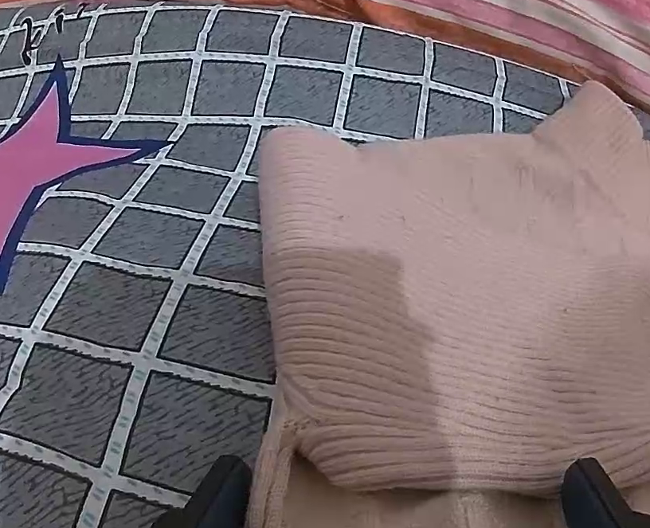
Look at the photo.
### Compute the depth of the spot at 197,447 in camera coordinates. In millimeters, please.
115 mm

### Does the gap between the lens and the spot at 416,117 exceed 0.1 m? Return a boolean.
true

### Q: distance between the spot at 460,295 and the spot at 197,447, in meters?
0.086 m

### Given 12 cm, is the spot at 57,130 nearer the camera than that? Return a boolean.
false

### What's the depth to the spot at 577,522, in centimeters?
8.4 cm

